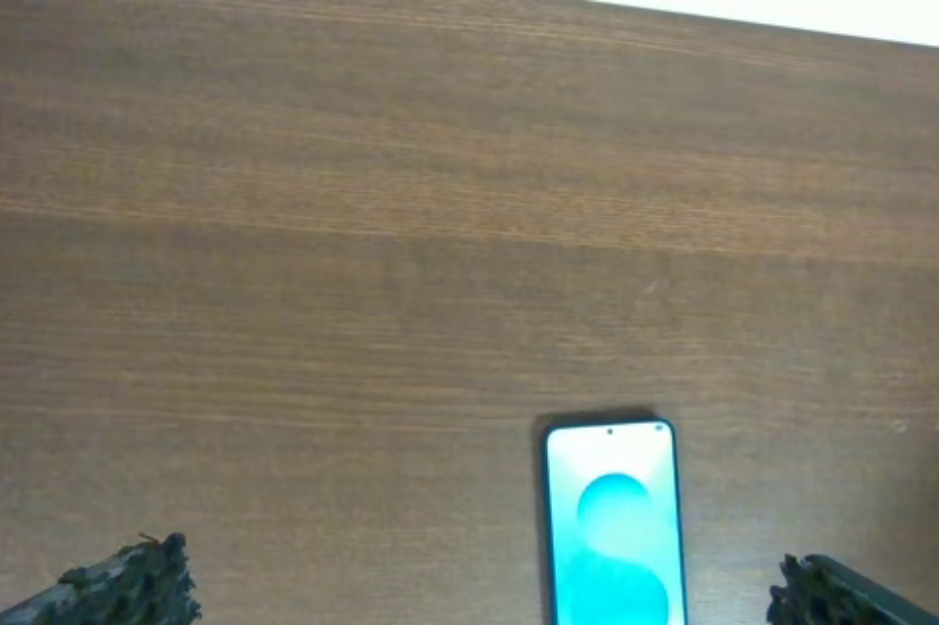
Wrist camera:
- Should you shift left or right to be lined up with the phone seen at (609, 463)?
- right
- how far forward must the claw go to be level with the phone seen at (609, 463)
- around 0.220 meters
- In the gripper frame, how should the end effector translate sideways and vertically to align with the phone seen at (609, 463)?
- 0.063 meters right, 0.135 meters down
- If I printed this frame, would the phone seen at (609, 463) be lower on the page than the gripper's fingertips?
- no
